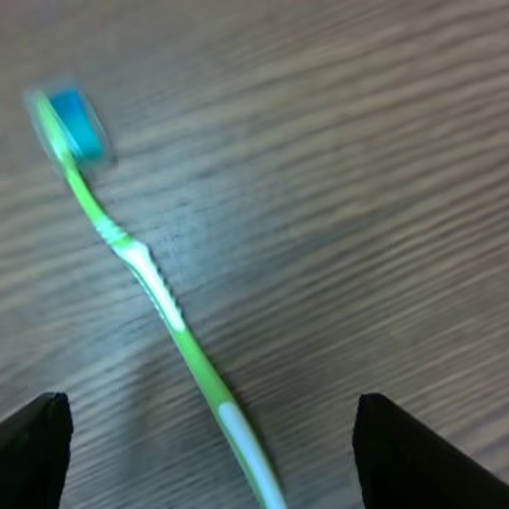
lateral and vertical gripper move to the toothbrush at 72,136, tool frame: 5.1 cm left, then 3.9 cm up
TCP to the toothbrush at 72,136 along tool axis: 10.7 cm
